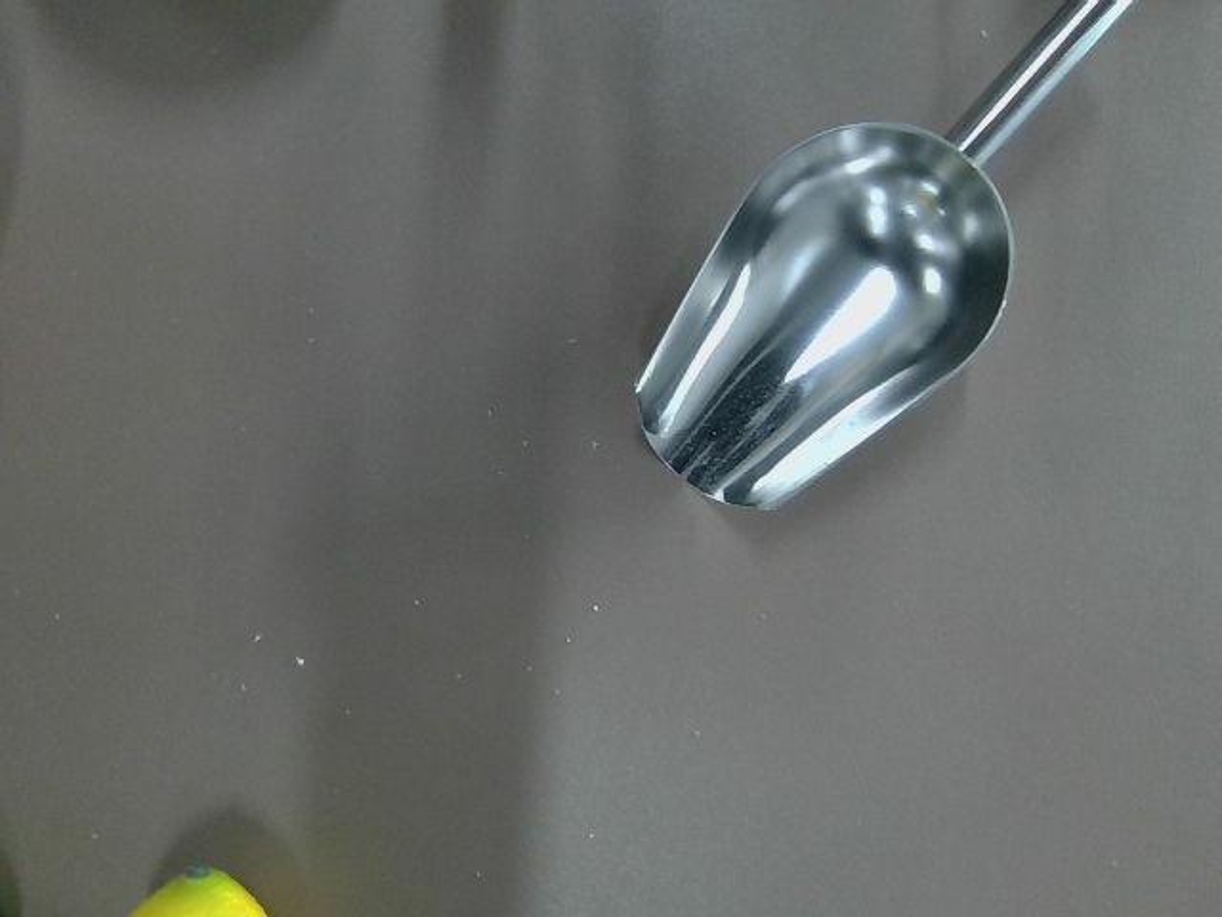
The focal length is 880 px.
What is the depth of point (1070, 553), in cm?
33.5
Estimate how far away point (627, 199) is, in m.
0.349
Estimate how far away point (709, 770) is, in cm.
33.7
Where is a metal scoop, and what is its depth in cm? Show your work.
Pixel: (854, 277)
Opposite edges: (787, 152), (1001, 306)
Span in pixels = sqrt((1001 - 787)**2 + (306 - 152)**2) = 264 px
Actual span ~ 9.0 cm
Distance from the camera = focal length * actual span / span in pixels = 880 * 9.0 / 264 = 30.0 cm
